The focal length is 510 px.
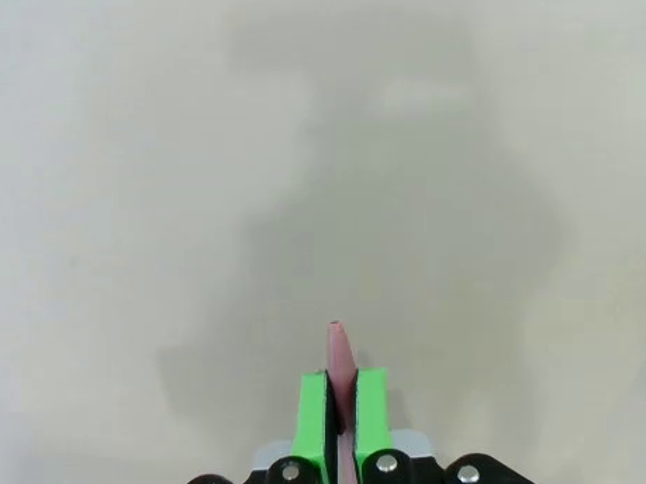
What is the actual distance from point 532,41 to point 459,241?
0.08 metres

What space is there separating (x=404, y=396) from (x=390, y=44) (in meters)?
0.13

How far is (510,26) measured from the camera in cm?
15.7

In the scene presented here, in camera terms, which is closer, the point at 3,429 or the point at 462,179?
the point at 462,179

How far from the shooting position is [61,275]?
180mm

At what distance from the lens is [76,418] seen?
7.54 inches

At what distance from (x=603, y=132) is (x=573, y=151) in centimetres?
1.4

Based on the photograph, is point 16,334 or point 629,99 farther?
point 16,334

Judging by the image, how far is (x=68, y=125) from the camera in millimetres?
168

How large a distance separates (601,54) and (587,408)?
0.467 ft

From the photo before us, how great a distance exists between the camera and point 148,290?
180 mm

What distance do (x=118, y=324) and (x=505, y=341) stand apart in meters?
0.15

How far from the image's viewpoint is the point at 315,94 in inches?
6.49

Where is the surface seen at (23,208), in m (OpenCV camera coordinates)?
(-0.116, -0.014, 0.175)

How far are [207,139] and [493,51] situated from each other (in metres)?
0.10

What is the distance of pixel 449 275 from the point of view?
6.96 inches

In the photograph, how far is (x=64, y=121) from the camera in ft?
0.55

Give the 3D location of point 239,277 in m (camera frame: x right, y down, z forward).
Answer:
(-0.029, 0.013, 0.178)

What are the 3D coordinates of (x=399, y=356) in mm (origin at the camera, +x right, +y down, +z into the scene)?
(28, 42, 183)

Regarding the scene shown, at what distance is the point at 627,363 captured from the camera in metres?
0.18

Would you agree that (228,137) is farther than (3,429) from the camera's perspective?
No
